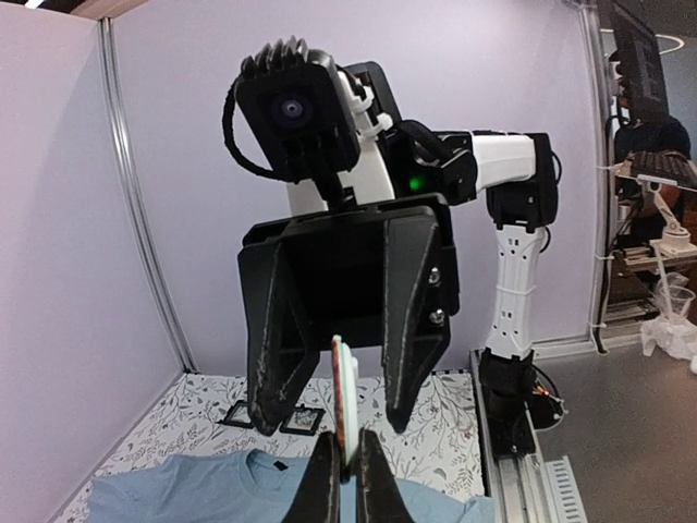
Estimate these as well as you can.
(1) How far does the surface at <516, 252> lie from the point of view of this shot? I need it in mm.
Solution: about 471 mm
(2) If I drew a straight line from the surface at <435, 41> to the surface at <396, 409>, how long would it be? I need it in mm.
Solution: about 670 mm
(3) Out of the surface at <396, 409> and the surface at <169, 173>, which one is the farther away?
Solution: the surface at <169, 173>
(4) Estimate the camera's range to the surface at <205, 270>. I need it in mm.
Solution: about 837 mm
(5) The surface at <160, 61> and the surface at <435, 41>: which is further from the camera?
Solution: the surface at <160, 61>
(6) Camera-to-surface at <358, 37> range? I need it in mm.
Solution: about 611 mm
